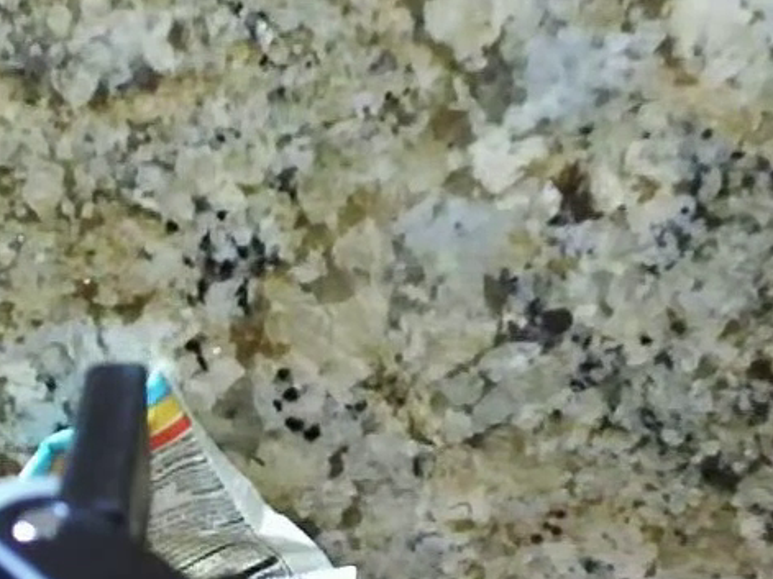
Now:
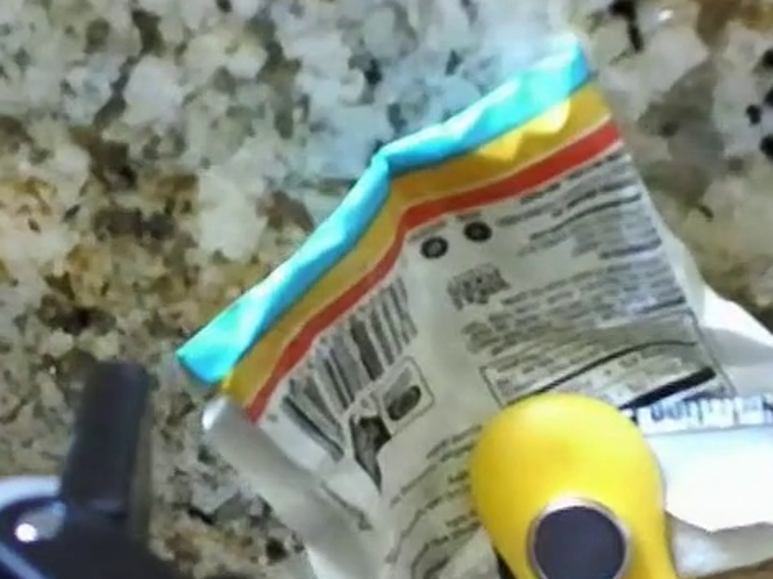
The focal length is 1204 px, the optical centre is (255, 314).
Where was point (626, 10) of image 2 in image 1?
[194, 347]
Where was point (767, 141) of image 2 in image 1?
[288, 420]
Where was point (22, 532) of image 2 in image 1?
on the gripper
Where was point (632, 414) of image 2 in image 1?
out of view
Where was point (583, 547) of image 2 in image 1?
out of view
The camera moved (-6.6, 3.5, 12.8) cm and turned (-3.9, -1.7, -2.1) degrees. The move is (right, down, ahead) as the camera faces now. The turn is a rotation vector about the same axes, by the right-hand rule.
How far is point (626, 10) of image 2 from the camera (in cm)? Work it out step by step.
In image 1: (194, 347)
Lens distortion: small
With the camera's turn undone = (194, 347) rotated by (3.9, 1.7, 2.1) degrees = (230, 263)
Parallax in x = 230 − 626 = -396 px
Pixels from centre = 230 − 255 = -25 px
Depth = (focal length × move right − pixels from centre × move ahead) / parallax = (1204 × (-6.6) − (-25) × 12.8) / (-396) = (-7946.4 − (-320)) / (-396) = -7626.4 / (-396) = 19.3 cm
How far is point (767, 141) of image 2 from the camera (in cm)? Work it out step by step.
In image 1: (288, 420)
Lens distortion: small
With the camera's turn undone = (288, 420) rotated by (3.9, 1.7, 2.1) degrees = (321, 340)
Parallax in x = 321 − 767 = -446 px
Pixels from centre = 321 − 255 = 66 px
Depth = (focal length × move right − pixels from centre × move ahead) / parallax = (1204 × (-6.6) − 66 × 12.8) / (-446) = (-7946.4 − 844.8) / (-446) = -8791.2 / (-446) = 19.7 cm
